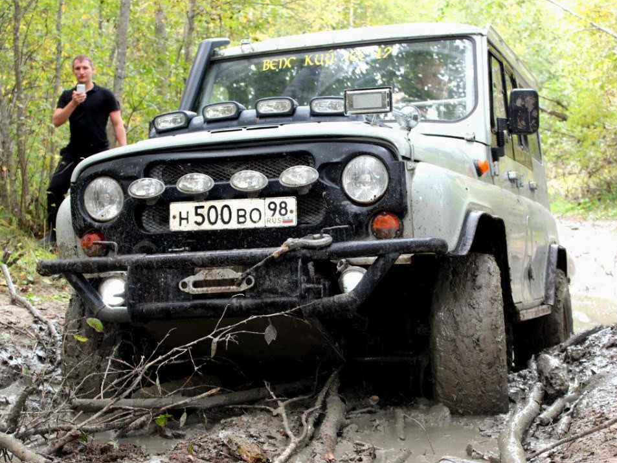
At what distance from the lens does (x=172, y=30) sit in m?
15.6

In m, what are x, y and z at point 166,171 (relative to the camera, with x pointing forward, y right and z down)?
(3.66, -0.60, -0.25)

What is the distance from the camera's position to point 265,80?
16.4 feet

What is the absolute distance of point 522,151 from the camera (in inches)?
220

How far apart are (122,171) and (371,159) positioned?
1085 mm

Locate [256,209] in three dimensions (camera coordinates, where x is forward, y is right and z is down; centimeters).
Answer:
(351, -21, -9)

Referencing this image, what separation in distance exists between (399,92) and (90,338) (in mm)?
2021

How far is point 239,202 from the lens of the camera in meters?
3.53

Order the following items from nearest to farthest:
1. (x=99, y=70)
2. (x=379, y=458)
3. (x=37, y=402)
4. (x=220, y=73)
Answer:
(x=379, y=458), (x=37, y=402), (x=220, y=73), (x=99, y=70)

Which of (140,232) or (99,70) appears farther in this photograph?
(99,70)

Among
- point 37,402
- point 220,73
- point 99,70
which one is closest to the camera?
point 37,402

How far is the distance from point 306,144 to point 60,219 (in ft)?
4.04

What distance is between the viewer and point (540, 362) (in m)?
4.83

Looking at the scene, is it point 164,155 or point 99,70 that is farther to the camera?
point 99,70

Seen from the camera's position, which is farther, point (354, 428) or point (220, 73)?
point (220, 73)

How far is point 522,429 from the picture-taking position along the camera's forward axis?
11.3 ft

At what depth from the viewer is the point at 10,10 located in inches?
397

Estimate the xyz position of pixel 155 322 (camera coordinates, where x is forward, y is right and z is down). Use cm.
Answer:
(363, -65, 38)

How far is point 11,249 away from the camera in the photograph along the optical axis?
7411 millimetres

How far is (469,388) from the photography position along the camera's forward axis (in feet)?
11.8

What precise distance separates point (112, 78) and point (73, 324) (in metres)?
9.87

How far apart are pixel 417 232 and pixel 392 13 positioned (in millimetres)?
36999

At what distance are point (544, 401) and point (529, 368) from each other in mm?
817
